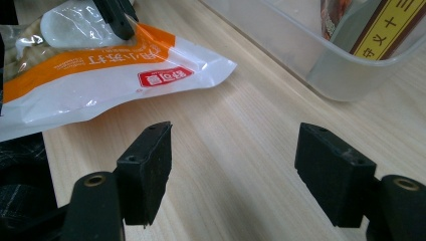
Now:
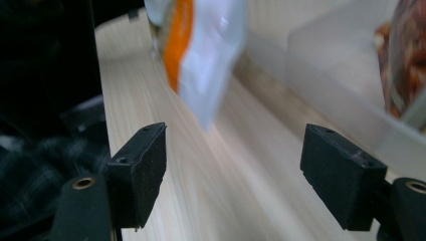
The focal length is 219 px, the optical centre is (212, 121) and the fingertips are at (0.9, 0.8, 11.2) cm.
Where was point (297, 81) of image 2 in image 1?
[241, 14]
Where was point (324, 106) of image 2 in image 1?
[266, 41]
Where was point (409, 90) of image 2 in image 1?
[339, 12]
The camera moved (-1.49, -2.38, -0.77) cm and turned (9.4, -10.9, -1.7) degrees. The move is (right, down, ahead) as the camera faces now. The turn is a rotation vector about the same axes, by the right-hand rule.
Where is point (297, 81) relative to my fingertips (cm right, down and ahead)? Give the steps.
In image 1: (241, 14)
Lens distortion: small
Corrected for the turn = (241, 14) rotated by (-9.4, 10.9, 1.7) degrees = (284, 53)
Parallax in y = 53 - 81 = -28 px
Pixels from centre = 53 - 121 = -68 px
Depth = (focal length · move down - pixels from centre · move ahead) / parallax = (219 · (-2.38) - (-68) · (-0.77)) / (-28) = (-521.22 - 52.36) / (-28) = -573.58 / (-28) = 20.5 cm
Right of the camera ≈ 8.1 cm
Down from the camera ≈ -3.7 cm
Offset = (right, down, depth) - fingertips = (8.1, -3.7, 20.5) - (0.9, 0.8, 11.2) = (7.2, -4.5, 9.3) cm
Between the fingers? no
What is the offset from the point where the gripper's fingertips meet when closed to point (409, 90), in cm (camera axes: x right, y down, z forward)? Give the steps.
In image 1: (339, 12)
Lens distortion: small
Corrected for the turn = (339, 12) rotated by (-9.4, 10.9, 1.7) degrees = (394, 47)
Parallax in y = 47 - 90 = -43 px
Pixels from centre = 47 - 121 = -74 px
Depth = (focal length · move down - pixels from centre · move ahead) / parallax = (219 · (-2.38) - (-74) · (-0.77)) / (-43) = (-521.22 - 56.98) / (-43) = -578.2 / (-43) = 13.4 cm
Right of the camera = (x - centre x) · depth / focal length = (409 - 212) · 13.4 / 219 = 12.1 cm
Down from the camera = (y - centre y) · depth / focal length = (90 - 121) · 13.4 / 219 = -1.9 cm
Offset = (right, down, depth) - fingertips = (12.1, -1.9, 13.4) - (0.9, 0.8, 11.2) = (11.2, -2.7, 2.2) cm
Between the fingers? no
